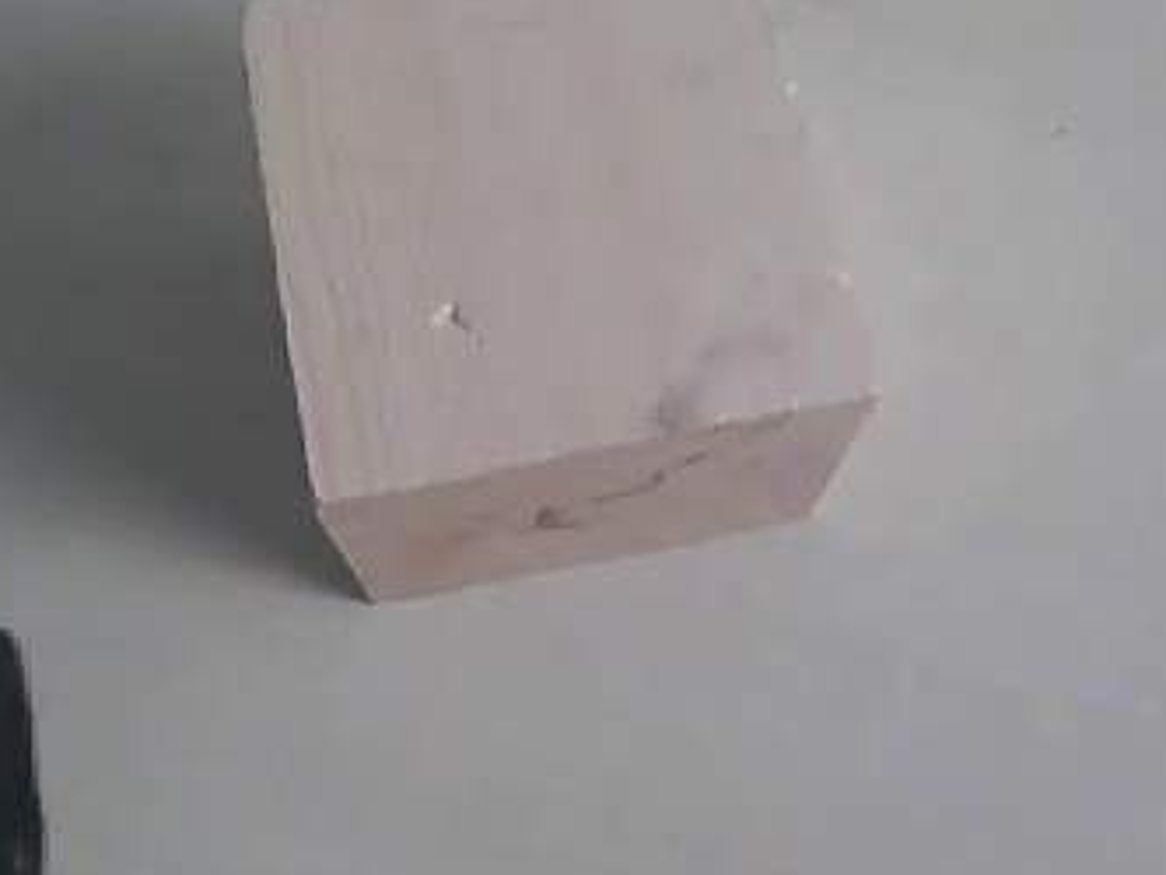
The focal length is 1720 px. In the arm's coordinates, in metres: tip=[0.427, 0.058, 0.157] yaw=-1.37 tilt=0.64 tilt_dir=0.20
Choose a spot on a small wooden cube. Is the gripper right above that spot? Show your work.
Small wooden cube: pixel (579, 344)
Spot straight below the gripper: (602, 762)
Offset right in the picture ≈ -0.005 m
Offset up in the picture ≈ 0.056 m
Picture right, in the arm's axes = (cos(yaw), sin(yaw)) = (cos(-1.37), sin(-1.37)) = (0.199, -0.980)
Picture up, in the arm's axes = (-sin(yaw), cos(yaw)) = (0.980, 0.199)
Move = offset right × picture right + offset up × picture up = -0.005 × (0.199, -0.980) + 0.056 × (0.980, 0.199) = (0.054, 0.016) m
New position = tip + move = (0.427, 0.058) + (0.054, 0.016) = (0.481, 0.074) m
Length of the move = √(0.054² + 0.016²) = 0.056 m
Lined up (within 0.02 m)? 0.056 ≥ 0.02, so no
